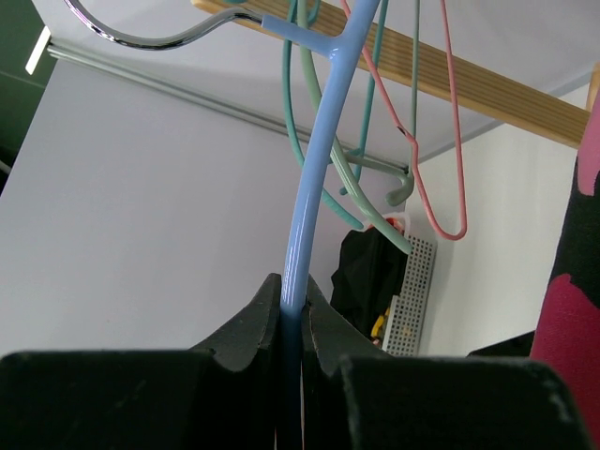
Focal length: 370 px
[INFO] the point at (277, 234) camera distance: 37.7 inches
[INFO] sensor-to-wooden rail at (469, 89) distance: 16.5 inches
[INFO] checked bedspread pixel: No checked bedspread visible
